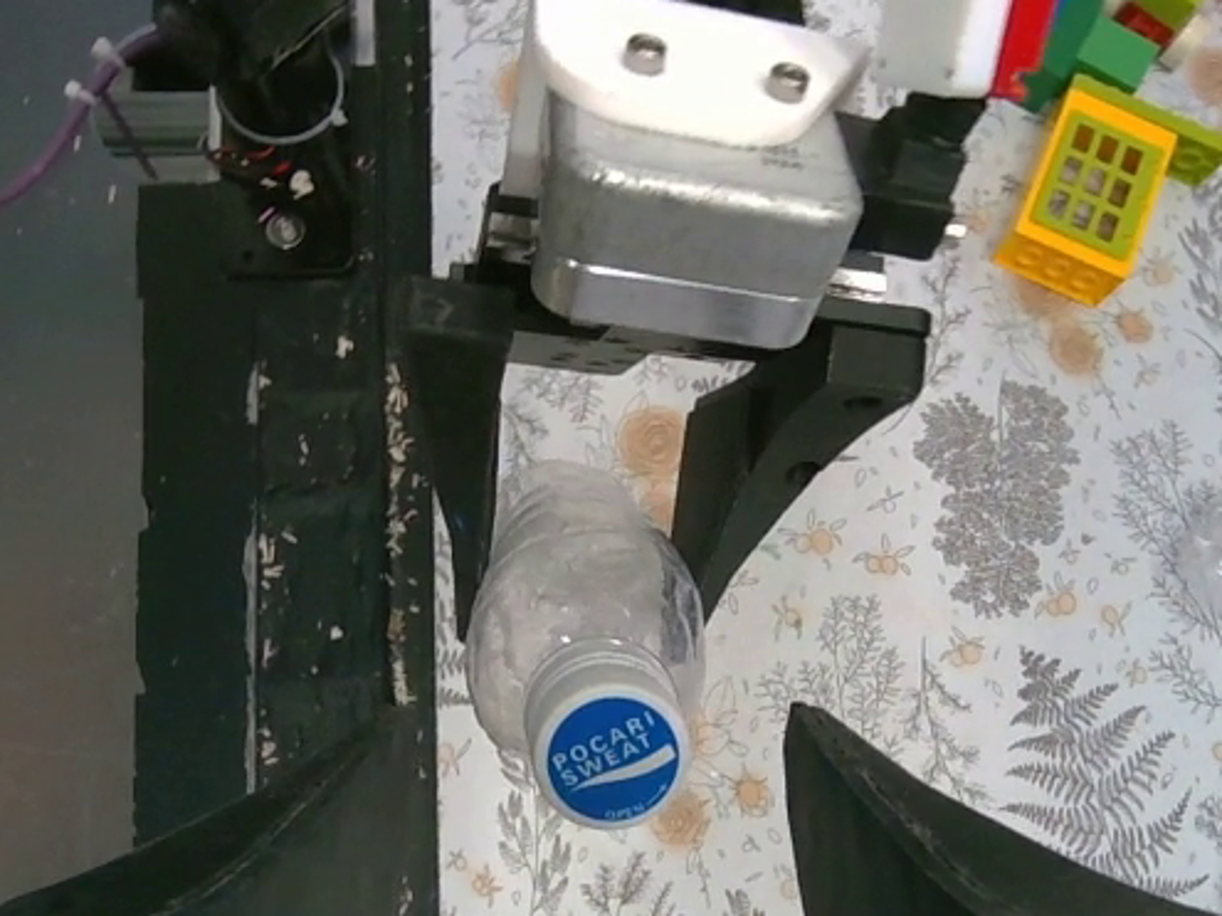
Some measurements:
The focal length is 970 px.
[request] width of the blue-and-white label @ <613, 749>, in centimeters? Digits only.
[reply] 2.4
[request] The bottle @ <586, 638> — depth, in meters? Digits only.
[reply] 0.202
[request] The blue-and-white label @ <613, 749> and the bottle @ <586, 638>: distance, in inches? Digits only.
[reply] 1.3
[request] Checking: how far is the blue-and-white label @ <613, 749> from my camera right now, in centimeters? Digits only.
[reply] 17.5
